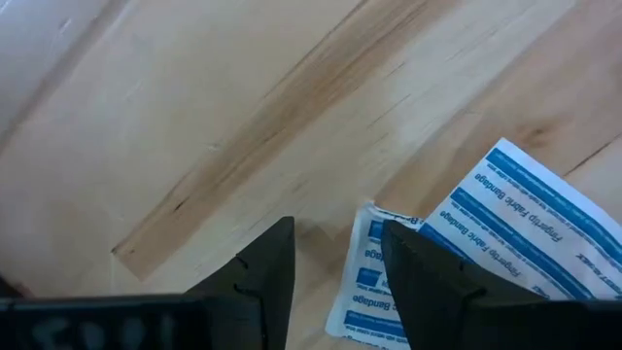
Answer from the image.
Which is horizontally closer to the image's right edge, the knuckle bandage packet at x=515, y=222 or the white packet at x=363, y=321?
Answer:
the knuckle bandage packet
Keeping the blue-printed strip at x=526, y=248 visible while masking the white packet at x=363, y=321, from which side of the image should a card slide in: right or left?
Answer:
left
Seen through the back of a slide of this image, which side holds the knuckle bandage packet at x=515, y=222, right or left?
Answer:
left
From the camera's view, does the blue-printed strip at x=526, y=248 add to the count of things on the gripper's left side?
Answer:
no
